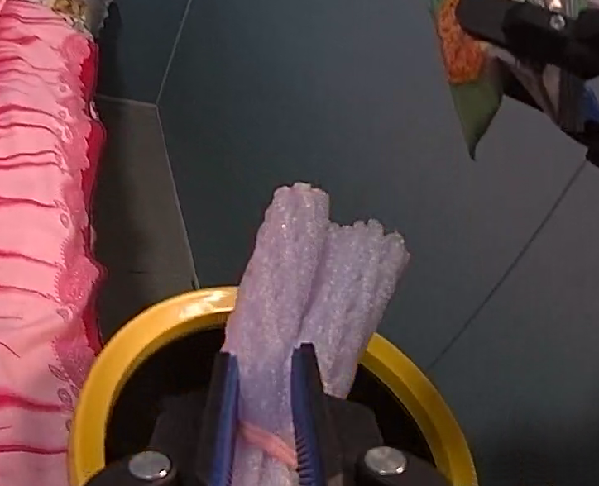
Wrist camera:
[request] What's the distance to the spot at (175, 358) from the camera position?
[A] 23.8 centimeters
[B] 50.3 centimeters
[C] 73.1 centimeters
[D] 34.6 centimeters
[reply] [D]
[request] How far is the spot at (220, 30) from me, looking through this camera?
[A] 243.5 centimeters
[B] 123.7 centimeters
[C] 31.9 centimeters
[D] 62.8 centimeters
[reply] [B]
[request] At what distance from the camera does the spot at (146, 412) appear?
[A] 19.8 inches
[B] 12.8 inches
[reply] [B]
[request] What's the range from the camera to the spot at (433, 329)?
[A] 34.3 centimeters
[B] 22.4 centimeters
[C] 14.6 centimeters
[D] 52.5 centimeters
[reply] [D]
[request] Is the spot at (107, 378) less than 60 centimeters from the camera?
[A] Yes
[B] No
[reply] [A]
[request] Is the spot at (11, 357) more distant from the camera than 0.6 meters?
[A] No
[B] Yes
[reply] [A]
